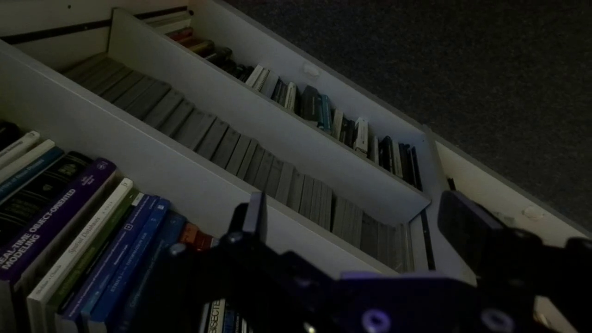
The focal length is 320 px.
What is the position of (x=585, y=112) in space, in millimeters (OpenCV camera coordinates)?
(1001, -183, 1078)

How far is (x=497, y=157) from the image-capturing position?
1.230m

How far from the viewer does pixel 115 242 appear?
50.5 cm

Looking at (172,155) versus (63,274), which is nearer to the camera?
(63,274)

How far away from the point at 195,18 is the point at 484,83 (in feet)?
3.448

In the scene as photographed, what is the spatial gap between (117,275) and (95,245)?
68 millimetres

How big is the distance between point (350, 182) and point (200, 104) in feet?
1.529

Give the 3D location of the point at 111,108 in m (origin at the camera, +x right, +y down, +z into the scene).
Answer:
(-0.300, -0.095, 0.529)

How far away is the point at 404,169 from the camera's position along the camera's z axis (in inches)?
41.18

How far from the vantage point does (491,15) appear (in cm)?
100.8

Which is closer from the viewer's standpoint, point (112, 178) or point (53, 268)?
point (53, 268)

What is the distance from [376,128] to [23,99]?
1.011 metres

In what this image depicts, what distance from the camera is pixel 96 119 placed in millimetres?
533

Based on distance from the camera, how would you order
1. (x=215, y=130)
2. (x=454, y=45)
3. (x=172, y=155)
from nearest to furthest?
(x=172, y=155)
(x=215, y=130)
(x=454, y=45)

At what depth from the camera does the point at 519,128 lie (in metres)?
1.155

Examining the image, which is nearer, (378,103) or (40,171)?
(40,171)

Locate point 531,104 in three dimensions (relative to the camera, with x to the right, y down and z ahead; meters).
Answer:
(0.839, -0.214, 1.108)

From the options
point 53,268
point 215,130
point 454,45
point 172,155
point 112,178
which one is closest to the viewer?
point 53,268

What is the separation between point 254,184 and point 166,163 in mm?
258

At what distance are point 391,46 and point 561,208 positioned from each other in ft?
3.111

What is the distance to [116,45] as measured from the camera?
0.837 m

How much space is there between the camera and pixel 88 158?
0.580 meters

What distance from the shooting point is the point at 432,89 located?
1163 mm
